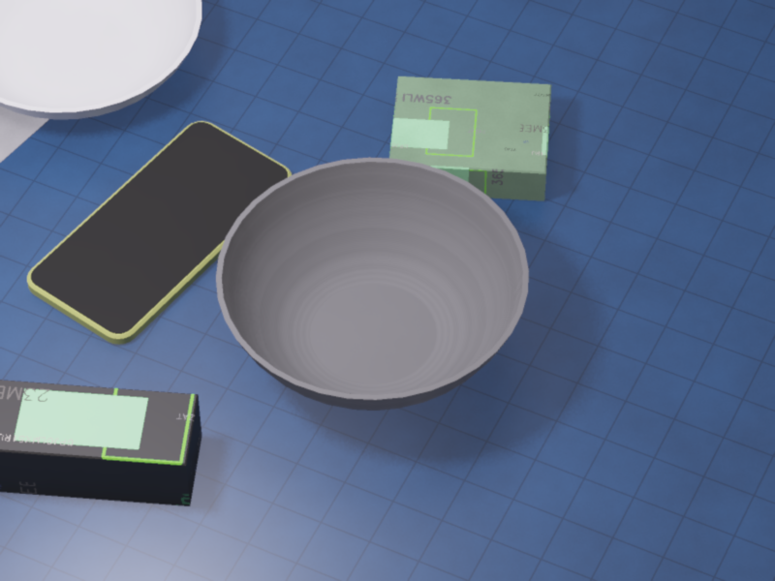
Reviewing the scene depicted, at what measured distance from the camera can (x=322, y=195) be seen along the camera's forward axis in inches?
63.02

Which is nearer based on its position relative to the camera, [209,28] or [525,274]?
[525,274]

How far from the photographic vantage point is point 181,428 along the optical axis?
150.3 cm

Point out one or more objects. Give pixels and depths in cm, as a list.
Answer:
- box [476,132]: 164.9 cm

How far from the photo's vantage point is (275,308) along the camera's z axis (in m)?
1.58

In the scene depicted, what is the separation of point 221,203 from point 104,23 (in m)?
0.16

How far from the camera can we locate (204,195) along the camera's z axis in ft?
5.39

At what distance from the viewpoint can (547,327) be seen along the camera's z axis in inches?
62.68

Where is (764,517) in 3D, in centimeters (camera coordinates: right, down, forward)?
(19.5, 11.7, 151.3)

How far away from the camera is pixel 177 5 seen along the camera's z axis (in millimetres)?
1719

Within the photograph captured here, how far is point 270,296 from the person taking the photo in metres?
1.58

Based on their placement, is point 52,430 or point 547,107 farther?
point 547,107

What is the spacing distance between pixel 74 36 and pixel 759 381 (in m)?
0.46

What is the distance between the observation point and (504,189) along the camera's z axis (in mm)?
1643

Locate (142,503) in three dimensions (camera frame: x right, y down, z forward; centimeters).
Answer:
(-12.7, 11.0, 151.9)

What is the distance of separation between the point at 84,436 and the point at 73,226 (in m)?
0.18

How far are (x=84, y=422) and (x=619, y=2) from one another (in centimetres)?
45.0

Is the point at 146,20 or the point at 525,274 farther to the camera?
the point at 146,20
